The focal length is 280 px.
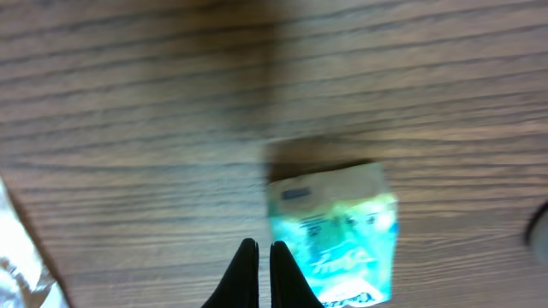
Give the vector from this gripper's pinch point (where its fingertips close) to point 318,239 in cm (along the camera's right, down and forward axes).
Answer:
(1.9, 0.0, 1.6)

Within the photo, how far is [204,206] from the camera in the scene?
135 millimetres

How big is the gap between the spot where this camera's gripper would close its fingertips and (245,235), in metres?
0.054

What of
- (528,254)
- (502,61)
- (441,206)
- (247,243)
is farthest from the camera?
(528,254)

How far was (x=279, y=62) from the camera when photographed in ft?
0.342

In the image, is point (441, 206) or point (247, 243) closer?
point (247, 243)

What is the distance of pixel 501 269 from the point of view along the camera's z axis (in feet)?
0.599

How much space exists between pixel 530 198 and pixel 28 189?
9.93 inches

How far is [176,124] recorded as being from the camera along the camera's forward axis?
4.44 inches

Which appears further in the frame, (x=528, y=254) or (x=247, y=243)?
(x=528, y=254)

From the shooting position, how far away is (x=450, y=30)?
0.341ft

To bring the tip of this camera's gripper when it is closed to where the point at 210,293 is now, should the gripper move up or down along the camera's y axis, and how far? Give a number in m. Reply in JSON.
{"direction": "down", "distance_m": 0.051}

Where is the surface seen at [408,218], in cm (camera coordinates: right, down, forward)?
(7.5, 3.6, 15.1)

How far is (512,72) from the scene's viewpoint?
11.5 cm

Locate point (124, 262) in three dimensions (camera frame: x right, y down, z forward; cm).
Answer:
(-7.9, 5.9, 14.8)

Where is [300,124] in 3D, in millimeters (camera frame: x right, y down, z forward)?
(12, -12, 118)

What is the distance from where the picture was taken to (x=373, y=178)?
0.398 feet

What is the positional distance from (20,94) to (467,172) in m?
0.197

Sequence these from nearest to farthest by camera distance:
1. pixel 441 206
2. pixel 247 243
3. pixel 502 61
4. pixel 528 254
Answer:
pixel 247 243
pixel 502 61
pixel 441 206
pixel 528 254

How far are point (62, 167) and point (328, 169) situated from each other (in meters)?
0.117

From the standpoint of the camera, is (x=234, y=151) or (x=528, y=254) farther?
(x=528, y=254)

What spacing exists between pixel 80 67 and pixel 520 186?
8.39 inches

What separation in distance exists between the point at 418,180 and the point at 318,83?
0.075 metres

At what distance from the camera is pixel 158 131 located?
113 mm

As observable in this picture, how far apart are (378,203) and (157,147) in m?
0.094

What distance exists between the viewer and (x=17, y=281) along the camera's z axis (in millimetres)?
134

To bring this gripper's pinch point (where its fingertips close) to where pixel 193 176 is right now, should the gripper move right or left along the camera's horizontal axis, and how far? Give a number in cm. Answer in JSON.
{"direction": "left", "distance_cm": 3.5}
